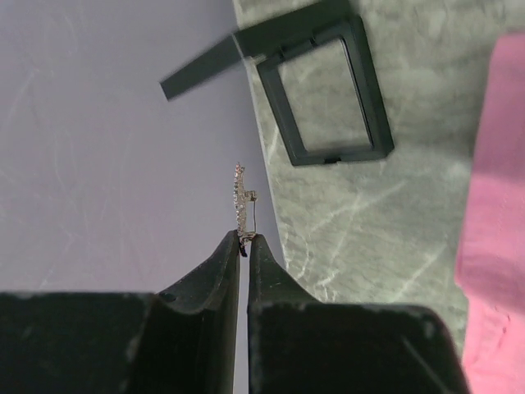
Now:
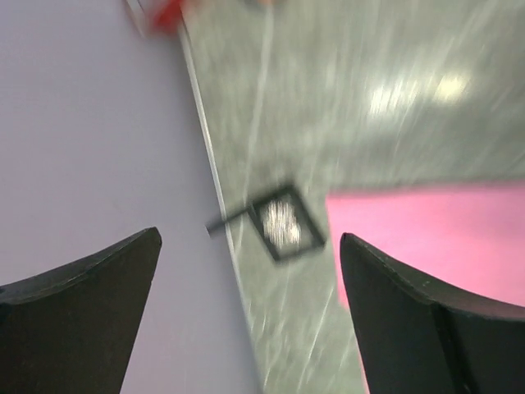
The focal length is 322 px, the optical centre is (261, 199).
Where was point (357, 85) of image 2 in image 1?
out of view
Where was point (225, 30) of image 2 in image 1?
out of view
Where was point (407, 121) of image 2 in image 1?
out of view
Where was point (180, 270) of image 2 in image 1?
[174, 174]
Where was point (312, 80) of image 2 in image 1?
out of view
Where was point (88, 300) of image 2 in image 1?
on the gripper
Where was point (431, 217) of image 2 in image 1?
out of view
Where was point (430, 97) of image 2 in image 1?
out of view
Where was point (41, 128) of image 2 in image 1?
out of view
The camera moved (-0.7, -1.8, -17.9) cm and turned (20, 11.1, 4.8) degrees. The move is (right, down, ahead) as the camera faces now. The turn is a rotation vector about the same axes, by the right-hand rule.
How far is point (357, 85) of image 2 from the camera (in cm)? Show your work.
Same point in image 1: out of view, so can't triangulate
Depth ≈ 27.5 cm
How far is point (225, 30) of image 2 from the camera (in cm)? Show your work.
Same point in image 1: out of view, so can't triangulate
Depth ≈ 32.9 cm
